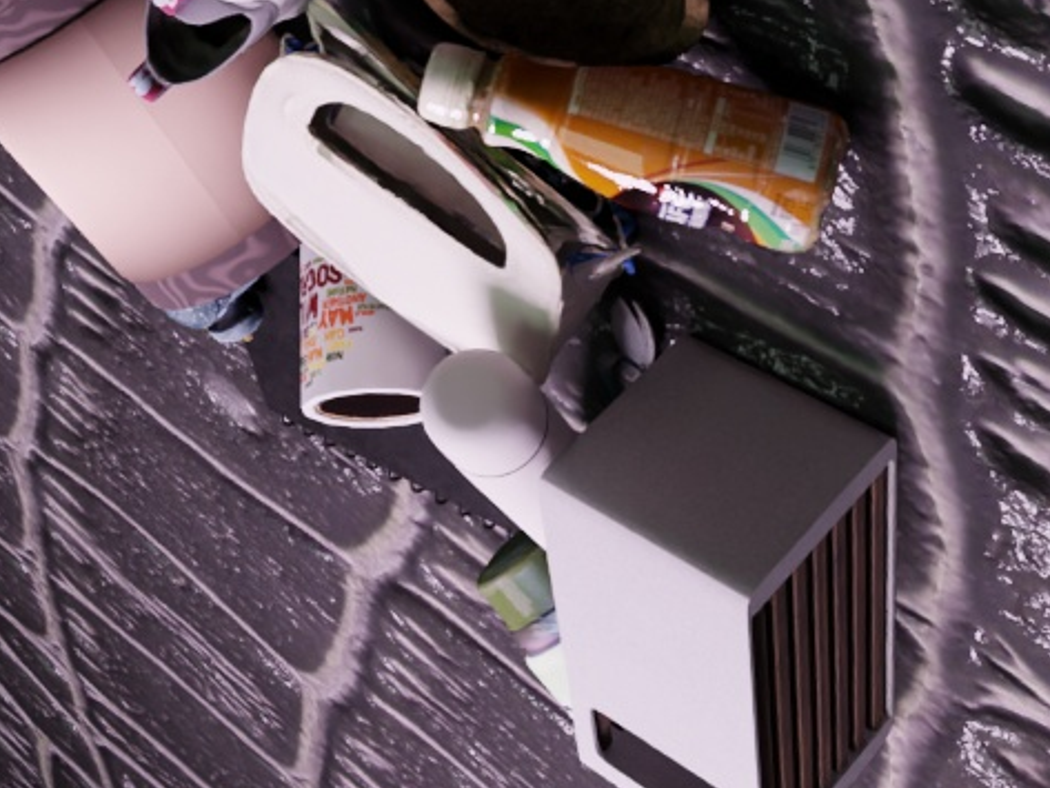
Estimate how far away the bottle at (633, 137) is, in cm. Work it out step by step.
Edge pixels: (422, 74), (834, 194)
Physical size parallel to the image plane: about 17.1 cm
Size in pixels = sqrt((834 - 422)^2 + (194 - 74)^2) = 429 px
Focal length: about 2040 px
Depth = focal length * physical size / size in pixels = 2040 * 17.1 / 429 = 81.3 cm
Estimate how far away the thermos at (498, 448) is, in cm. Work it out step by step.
Edge pixels: (420, 404), (547, 532)
Physical size parallel to the image plane: about 8.6 cm
Size in pixels = sqrt((547 - 420)^2 + (532 - 404)^2) = 180 px
Depth = focal length * physical size / size in pixels = 2040 * 8.6 / 180 = 97.5 cm
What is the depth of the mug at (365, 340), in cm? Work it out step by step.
Edge pixels: (316, 254), (317, 422)
Physical size parallel to the image plane: about 8.8 cm
Size in pixels = sqrt((317 - 316)^2 + (422 - 254)^2) = 168 px
Depth = focal length * physical size / size in pixels = 2040 * 8.8 / 168 = 106.9 cm
